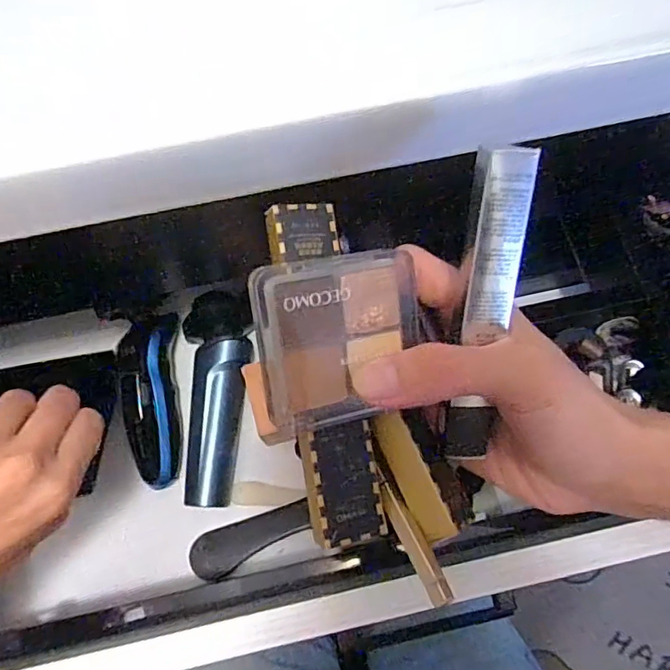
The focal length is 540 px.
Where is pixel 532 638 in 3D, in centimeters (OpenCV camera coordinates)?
(31.5, 48.4, 86.0)

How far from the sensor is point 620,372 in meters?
0.40

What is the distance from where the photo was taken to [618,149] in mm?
453

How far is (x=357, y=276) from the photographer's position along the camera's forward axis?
0.20 meters

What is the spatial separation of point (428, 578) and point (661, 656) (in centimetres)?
90.5

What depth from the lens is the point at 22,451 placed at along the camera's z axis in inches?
9.78

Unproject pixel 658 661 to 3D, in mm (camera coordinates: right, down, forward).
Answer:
(507, 511, 844)

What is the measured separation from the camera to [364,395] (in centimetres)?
19.5

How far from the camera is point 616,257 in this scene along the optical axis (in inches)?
18.69

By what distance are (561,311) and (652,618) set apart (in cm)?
64.5

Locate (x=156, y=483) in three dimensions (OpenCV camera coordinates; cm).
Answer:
(-13.4, 11.1, 40.5)

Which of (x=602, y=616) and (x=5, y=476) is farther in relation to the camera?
(x=602, y=616)

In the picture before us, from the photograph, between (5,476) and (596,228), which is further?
(596,228)

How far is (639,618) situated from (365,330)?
0.93m

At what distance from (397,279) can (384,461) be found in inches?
2.93

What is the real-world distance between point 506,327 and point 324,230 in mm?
82

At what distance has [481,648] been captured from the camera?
596mm

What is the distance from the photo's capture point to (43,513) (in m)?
0.25

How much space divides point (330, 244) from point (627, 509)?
0.16 meters

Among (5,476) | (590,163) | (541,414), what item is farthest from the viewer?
(590,163)

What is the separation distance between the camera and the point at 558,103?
0.764 ft

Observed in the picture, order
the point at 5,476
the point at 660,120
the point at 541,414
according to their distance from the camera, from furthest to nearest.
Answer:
the point at 660,120 > the point at 5,476 > the point at 541,414
